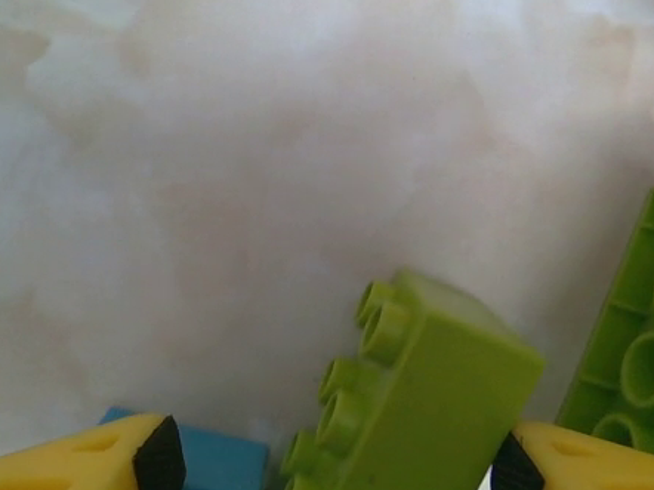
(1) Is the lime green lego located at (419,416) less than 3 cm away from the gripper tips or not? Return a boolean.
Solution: True
